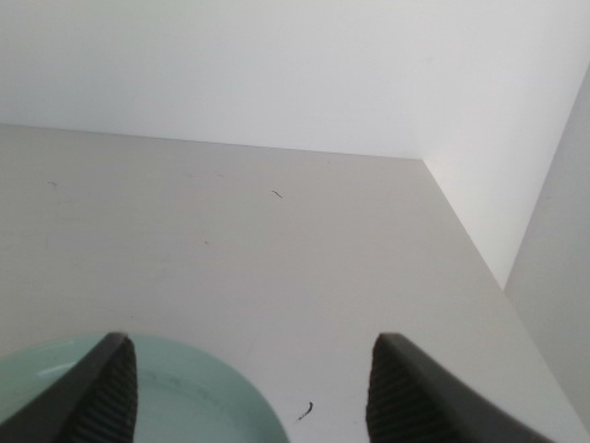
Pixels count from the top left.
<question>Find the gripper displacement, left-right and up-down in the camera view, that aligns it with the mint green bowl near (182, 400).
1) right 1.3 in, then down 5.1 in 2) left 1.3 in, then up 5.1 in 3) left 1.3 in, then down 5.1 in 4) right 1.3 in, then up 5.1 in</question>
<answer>3) left 1.3 in, then down 5.1 in</answer>
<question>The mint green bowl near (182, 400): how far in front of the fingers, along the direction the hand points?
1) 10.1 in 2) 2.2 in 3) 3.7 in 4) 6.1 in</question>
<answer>4) 6.1 in</answer>
